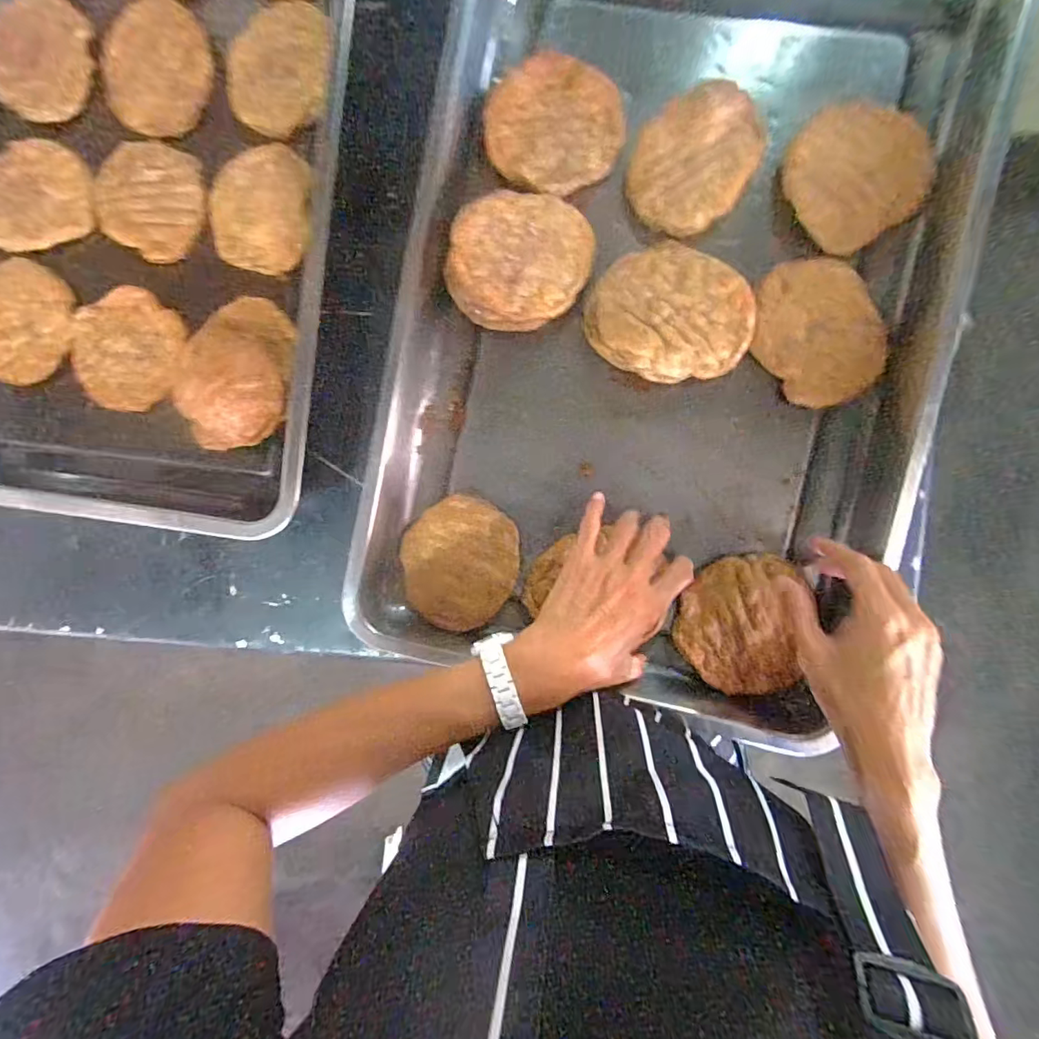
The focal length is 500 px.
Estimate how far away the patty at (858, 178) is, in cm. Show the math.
Edge pixels: (850, 101), (850, 256)
True size: about 11.6 cm
Size in pixels = 256 - 101 = 155 px
Distance = focal length * true size / size in pixels = 500 * 11.6 / 155 = 37.4 cm
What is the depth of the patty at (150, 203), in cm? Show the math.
Edge pixels: (150, 141), (150, 263)
True size: about 10.6 cm
Size in pixels = 263 - 141 = 122 px
Distance = focal length * true size / size in pixels = 500 * 10.6 / 122 = 43.4 cm
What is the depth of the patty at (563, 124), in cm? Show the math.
Edge pixels: (553, 50), (554, 196)
True size: about 11.3 cm
Size in pixels = sqrt((554 - 553)^2 + (196 - 50)^2) = 146 px
Distance = focal length * true size / size in pixels = 500 * 11.3 / 146 = 38.7 cm
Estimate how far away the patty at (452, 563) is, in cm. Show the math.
Edge pixels: (459, 494), (459, 634)
True size: about 11.7 cm
Size in pixels = 634 - 494 = 140 px
Distance = focal length * true size / size in pixels = 500 * 11.7 / 140 = 41.8 cm
